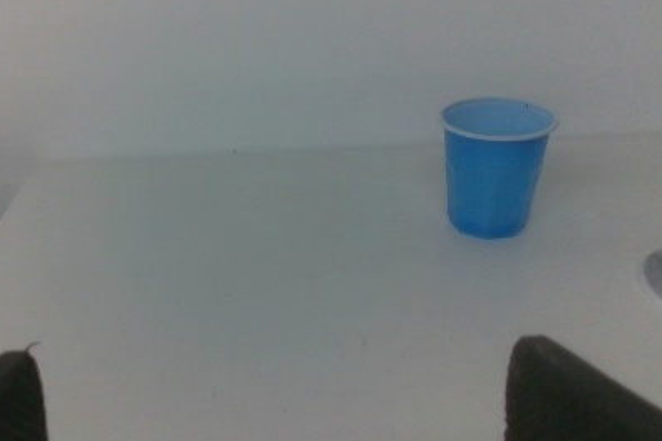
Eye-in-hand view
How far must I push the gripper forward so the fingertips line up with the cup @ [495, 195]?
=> 0.346 m forward.
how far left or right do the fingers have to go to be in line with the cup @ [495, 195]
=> 0.150 m right or so.
